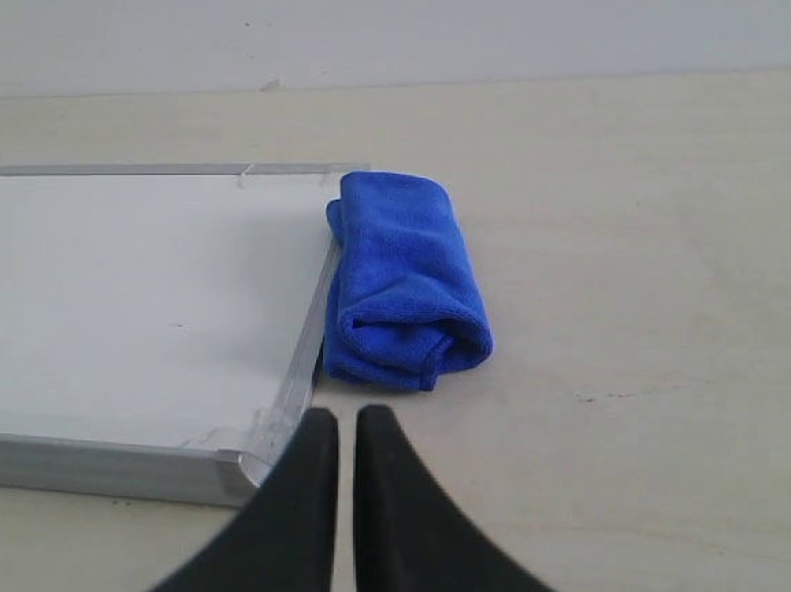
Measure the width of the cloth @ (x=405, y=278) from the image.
8.2 centimeters
